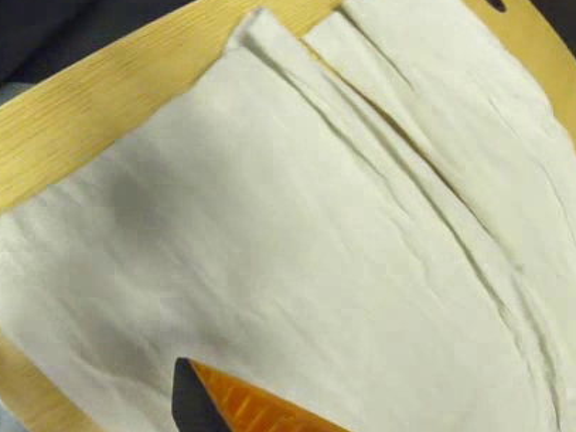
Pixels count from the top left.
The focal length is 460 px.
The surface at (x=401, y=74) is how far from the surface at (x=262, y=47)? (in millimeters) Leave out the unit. 114
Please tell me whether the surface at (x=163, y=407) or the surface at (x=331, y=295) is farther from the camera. surface at (x=331, y=295)
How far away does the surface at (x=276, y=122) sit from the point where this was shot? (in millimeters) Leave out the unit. 249
